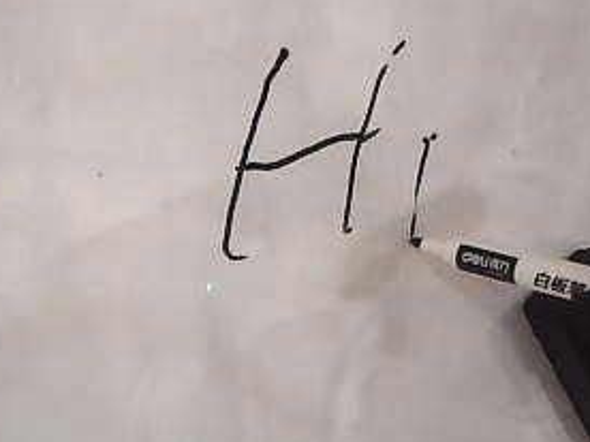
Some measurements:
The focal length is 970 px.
Q1. Depth of point (37, 105) from the viewer? Measure in inches.
A1. 14 inches

Q2. Estimate the distance between the camera and point (84, 436). Measure in inches.
A2. 15 inches

Q3. How far into the scene is point (526, 423), counting from the camera? Measure in inches.
A3. 20 inches

Q4. How much farther into the scene does point (537, 355) lie than point (582, 306)? Measure in inches.
A4. 5 inches

